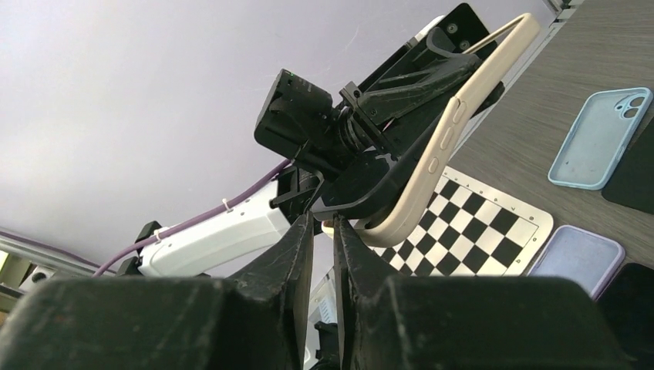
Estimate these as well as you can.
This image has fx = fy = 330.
true length of the phone case located at column 614, row 108: 0.16 m.
further back: the phone case located at column 614, row 108 or the cream-cased phone: The phone case.
Distance (the phone case located at column 614, row 108, the cream-cased phone located at column 382, row 234): 0.51 m.
